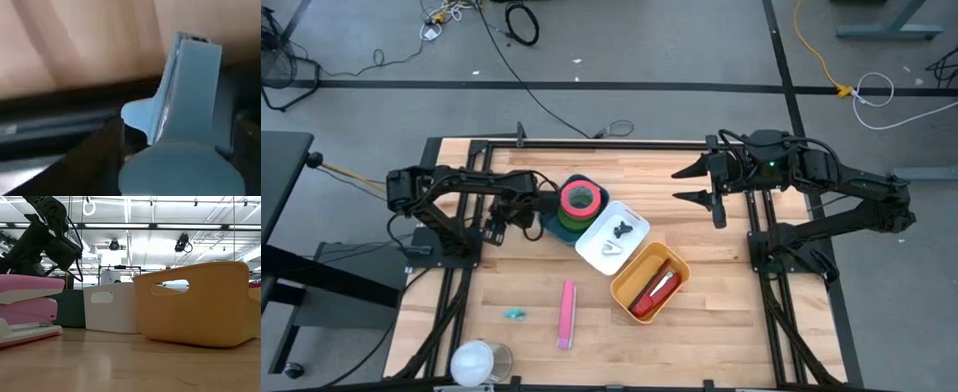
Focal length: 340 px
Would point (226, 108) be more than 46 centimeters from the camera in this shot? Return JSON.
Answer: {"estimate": false}
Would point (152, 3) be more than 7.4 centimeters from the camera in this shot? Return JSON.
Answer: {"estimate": true}
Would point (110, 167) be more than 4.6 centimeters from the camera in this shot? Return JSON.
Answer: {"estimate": true}
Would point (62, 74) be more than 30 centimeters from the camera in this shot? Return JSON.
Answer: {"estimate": false}
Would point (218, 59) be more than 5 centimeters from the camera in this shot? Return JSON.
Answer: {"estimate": true}
